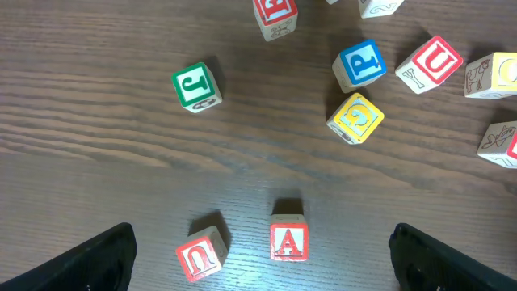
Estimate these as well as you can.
Q: What's the left/right, up/down, in/out move that gets the jaws onto the cube located at (288, 241)? (in cm) Reply in plain English.
A: Shift 2.3 centimeters to the right, 8.7 centimeters down and 8.2 centimeters forward.
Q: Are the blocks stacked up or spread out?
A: They are spread out across the surface rather than stacked.
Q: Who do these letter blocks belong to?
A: I can't tell from the photo who owns them.
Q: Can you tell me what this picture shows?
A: It shows a number of small colorful letter blocks scattered on a dark wooden surface, with two black gripper tips at the lower edges.
